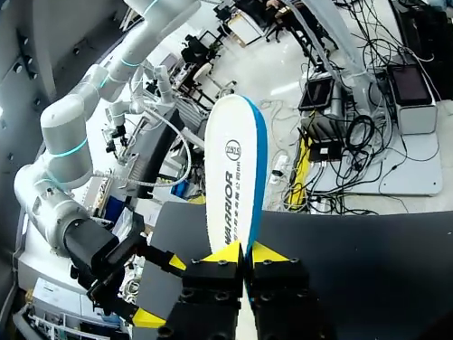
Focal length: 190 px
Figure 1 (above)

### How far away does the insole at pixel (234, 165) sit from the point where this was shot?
Close to 0.12 m.

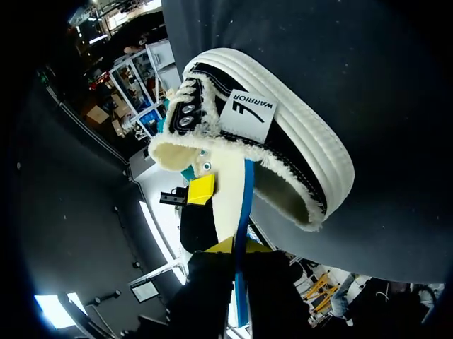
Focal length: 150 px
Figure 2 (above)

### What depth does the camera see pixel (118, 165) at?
It's 2.95 m away.

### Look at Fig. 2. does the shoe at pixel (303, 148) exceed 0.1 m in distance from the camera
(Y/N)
N

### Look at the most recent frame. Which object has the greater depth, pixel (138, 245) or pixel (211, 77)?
Pixel (138, 245) is further.

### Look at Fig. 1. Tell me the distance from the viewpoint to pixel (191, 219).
About 0.50 m.

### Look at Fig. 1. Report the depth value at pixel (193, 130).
1.90 m from the camera.

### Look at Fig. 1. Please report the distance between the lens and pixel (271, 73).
About 2.14 m from the camera.

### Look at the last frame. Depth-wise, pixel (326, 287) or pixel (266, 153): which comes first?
It's pixel (266, 153).

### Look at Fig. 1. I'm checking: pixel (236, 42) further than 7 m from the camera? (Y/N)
N

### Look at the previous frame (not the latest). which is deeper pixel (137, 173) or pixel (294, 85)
Pixel (294, 85) is further.

